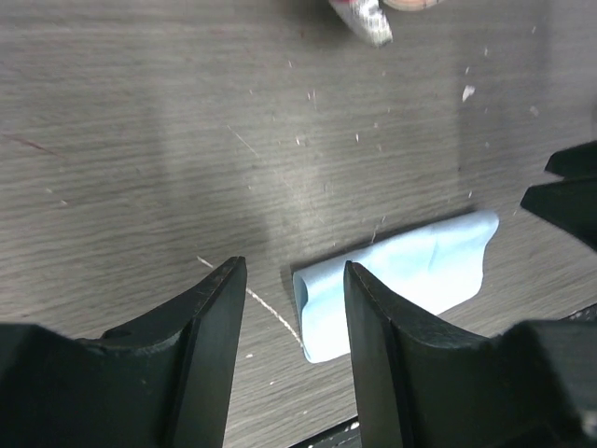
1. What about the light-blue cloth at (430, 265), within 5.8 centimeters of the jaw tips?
No.
